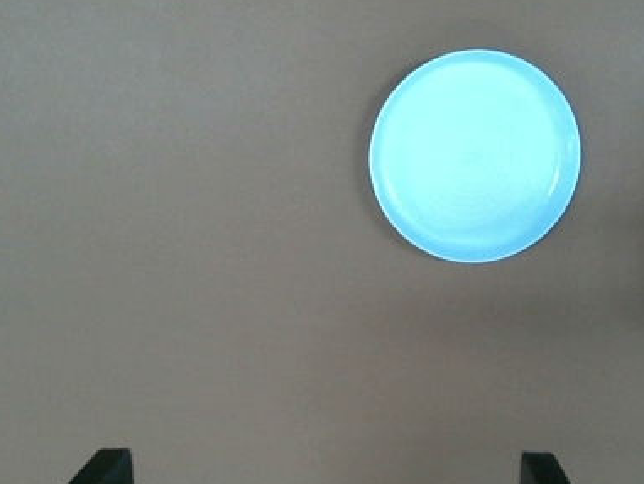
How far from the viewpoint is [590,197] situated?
0.58m

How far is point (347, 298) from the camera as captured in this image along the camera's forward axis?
61.0cm

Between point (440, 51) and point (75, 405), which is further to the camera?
point (75, 405)

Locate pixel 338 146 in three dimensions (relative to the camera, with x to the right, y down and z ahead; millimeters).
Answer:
(16, -85, 587)

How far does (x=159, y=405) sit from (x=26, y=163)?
0.25m

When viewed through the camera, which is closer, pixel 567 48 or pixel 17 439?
pixel 567 48

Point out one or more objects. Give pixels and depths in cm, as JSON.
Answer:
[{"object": "blue plate", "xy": [477, 154], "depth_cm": 57.7}]

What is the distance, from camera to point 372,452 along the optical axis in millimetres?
635

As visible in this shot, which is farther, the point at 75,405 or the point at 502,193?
the point at 75,405

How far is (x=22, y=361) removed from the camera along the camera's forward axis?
25.05 inches

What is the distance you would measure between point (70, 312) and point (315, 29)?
0.34 m

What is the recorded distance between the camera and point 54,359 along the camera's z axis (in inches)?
24.98

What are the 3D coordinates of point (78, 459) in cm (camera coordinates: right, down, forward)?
(-23.6, 21.1, 65.1)

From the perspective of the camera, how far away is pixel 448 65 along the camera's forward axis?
558 mm

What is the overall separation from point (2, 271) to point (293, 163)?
28.7 centimetres

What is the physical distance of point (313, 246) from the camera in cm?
60.3

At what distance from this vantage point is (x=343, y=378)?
624mm

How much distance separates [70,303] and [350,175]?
28.7cm
